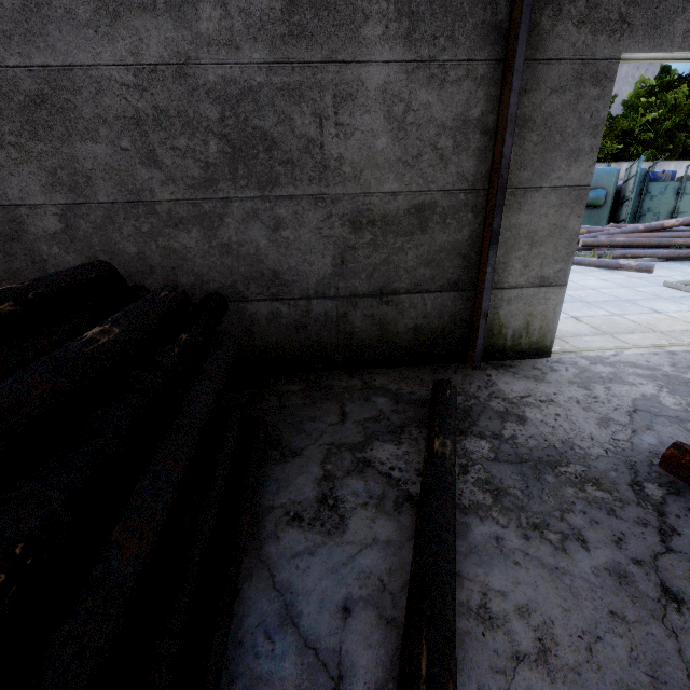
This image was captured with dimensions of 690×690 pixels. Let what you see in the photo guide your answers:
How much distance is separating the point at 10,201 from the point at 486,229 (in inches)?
233

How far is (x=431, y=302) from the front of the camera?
5020mm

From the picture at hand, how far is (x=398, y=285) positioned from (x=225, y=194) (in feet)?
8.27

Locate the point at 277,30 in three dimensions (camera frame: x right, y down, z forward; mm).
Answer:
(-716, -3341, 3668)

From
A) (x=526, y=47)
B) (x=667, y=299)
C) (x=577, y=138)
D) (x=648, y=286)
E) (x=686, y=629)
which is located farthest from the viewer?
(x=648, y=286)

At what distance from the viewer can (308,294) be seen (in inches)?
191

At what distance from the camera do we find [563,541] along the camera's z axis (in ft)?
8.80

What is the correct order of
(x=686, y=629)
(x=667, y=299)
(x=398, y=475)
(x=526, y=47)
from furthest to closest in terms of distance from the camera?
(x=667, y=299)
(x=526, y=47)
(x=398, y=475)
(x=686, y=629)

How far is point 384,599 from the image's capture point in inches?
92.1

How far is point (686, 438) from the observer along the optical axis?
3723 millimetres

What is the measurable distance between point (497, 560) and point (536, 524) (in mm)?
521

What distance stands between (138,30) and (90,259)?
259 centimetres

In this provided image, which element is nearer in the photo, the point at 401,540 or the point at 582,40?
the point at 401,540

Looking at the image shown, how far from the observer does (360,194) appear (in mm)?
4371

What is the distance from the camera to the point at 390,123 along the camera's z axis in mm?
4082

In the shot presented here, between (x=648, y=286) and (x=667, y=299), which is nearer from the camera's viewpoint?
(x=667, y=299)

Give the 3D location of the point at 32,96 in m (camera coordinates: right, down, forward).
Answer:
(-3.39, -2.70, 3.74)

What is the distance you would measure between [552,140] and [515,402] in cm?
330

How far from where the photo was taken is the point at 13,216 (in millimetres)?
4188

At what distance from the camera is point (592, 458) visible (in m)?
3.49

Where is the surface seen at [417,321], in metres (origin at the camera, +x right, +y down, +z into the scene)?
(1.08, -0.34, 5.12)

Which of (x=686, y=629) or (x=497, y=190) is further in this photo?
(x=497, y=190)

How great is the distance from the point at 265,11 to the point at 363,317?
11.7 ft
